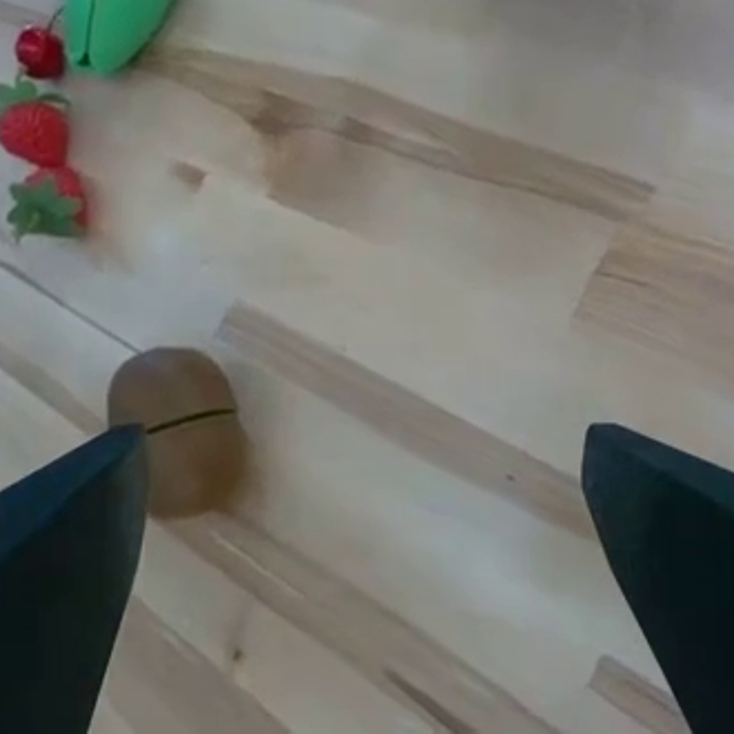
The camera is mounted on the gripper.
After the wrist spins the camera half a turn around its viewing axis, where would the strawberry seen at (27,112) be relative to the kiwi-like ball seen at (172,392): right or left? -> right
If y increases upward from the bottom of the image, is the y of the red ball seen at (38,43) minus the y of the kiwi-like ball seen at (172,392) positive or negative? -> positive
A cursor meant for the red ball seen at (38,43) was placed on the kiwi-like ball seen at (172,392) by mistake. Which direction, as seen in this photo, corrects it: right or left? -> left
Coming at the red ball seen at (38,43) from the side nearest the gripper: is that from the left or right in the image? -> right
